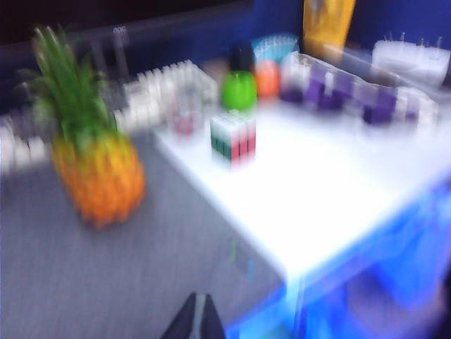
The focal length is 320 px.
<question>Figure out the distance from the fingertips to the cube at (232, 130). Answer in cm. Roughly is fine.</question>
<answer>My estimate: 43 cm.</answer>
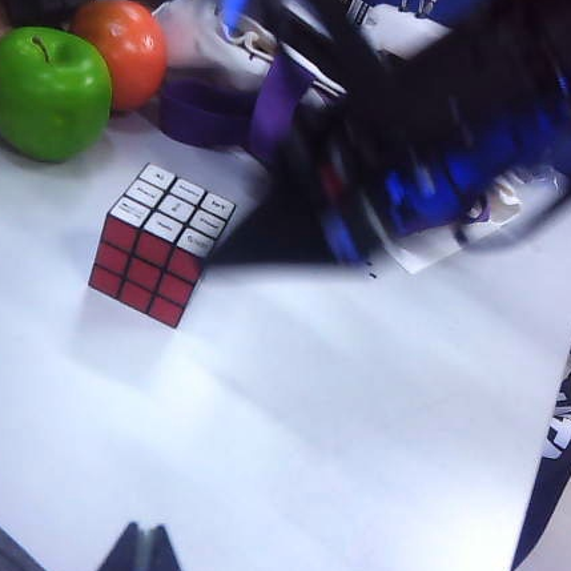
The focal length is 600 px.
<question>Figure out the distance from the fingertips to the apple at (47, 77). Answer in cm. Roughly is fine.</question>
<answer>My estimate: 32 cm.</answer>
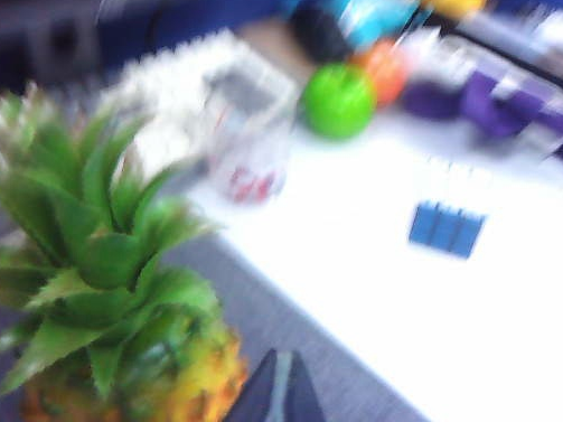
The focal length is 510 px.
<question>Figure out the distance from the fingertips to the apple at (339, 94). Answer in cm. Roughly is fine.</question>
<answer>My estimate: 44 cm.</answer>
